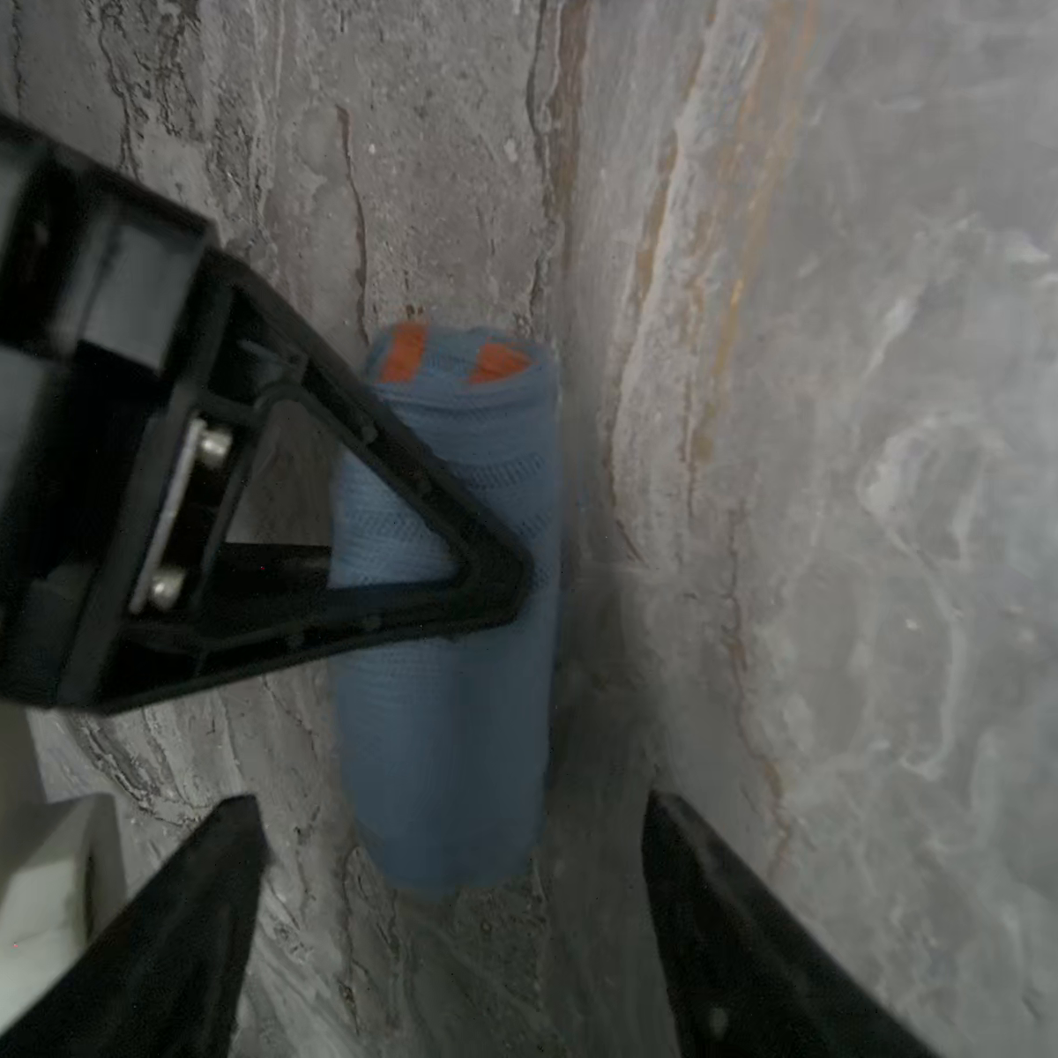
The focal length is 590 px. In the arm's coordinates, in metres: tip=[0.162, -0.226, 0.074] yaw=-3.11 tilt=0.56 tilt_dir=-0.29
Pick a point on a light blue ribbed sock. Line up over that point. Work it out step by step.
Light blue ribbed sock: at (447, 733)
Going straight down, the gripper lands at: (537, 713)
Error right in the picture ≈ -0.013 m
Error up in the picture ≈ 0.000 m
Picture right, in the arm's axes = (cos(yaw), sin(yaw)) = (cos(-3.11), sin(-3.11)) = (-1.000, -0.032)
Picture up, in the arm's axes = (-sin(yaw), cos(yaw)) = (0.032, -1.000)
Move = error right × picture right + error up × picture up = -0.013 × (-1.000, -0.032) + 0.000 × (0.032, -1.000) = (0.013, 0.000) m
Target = tip + move = (0.162, -0.226) + (0.013, 0.000) = (0.175, -0.226) m
Length of the move = √(0.013² + 0.000²) = 0.013 m
Already lined up (within 0.02 m)? 0.013 < 0.02, so yes
